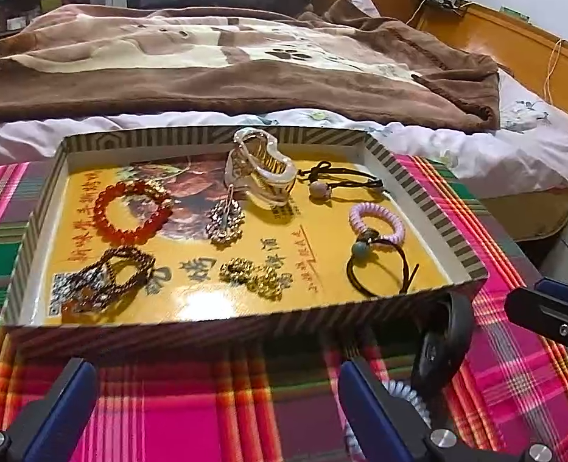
Prompt: What's the depth of the teal bead @ (361,250) in this frame in cm? Just the number.
Response: 28.3

Prompt: How much distance separates the camera from the bed @ (199,72) in cm? Just the number.
Response: 74.5

Prompt: Out of the shallow striped cardboard tray @ (224,325) and pixel (246,99), which is closer in?
Response: shallow striped cardboard tray @ (224,325)

